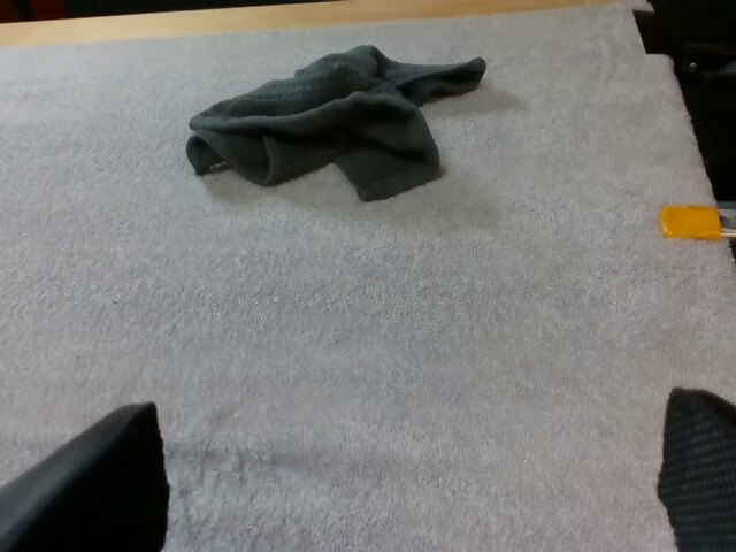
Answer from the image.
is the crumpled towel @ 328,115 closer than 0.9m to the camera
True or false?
True.

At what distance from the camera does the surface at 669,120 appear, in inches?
21.0in.

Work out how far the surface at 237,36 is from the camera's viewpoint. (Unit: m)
0.689m.

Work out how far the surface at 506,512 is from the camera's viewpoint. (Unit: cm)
34.7cm.

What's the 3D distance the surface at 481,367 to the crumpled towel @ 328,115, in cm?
22.0cm.

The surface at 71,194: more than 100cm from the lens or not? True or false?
False.

